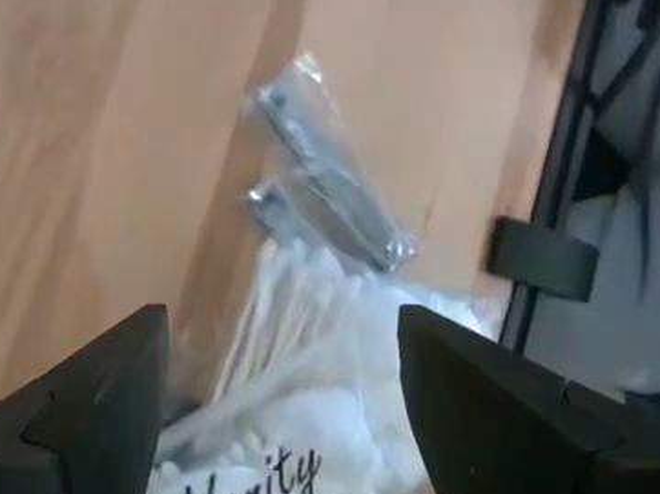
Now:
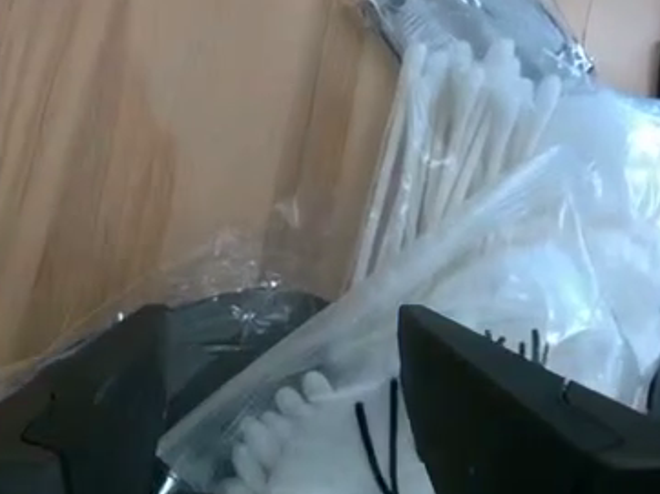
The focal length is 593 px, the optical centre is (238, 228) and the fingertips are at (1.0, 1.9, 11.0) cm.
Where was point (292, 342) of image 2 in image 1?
[170, 434]
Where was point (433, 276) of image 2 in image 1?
[267, 398]
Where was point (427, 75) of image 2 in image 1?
[274, 265]
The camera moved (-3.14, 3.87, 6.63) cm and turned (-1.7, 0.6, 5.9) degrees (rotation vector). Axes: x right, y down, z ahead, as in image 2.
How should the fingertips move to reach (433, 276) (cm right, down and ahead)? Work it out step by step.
Match in image 1: (267, 398)
Lens distortion: small
With the camera's turn undone = (267, 398) rotated by (1.7, -0.6, -5.9) degrees = (277, 376)
Disparity in x = 277 - 433 = -156 px
Pixels from centre = 277 - 238 = 39 px
Depth = (focal length · move right - pixels from centre · move ahead) / disparity = (593 · (-3.14) - 39 · 6.63) / (-156) = (-1862.02 - 258.57) / (-156) = -2120.59 / (-156) = 13.6 cm
Right of the camera = (x - centre x) · depth / focal length = (433 - 238) · 13.6 / 593 = 4.5 cm
Down from the camera = (y - centre y) · depth / focal length = (276 - 228) · 13.6 / 593 = 1.1 cm
From the fingertips = (right, down, depth) - fingertips = (4.5, 1.1, 13.6) - (1.0, 1.9, 11.0) = (3.5, -0.8, 2.6) cm
If I closed now, would that point be between the fingertips? no
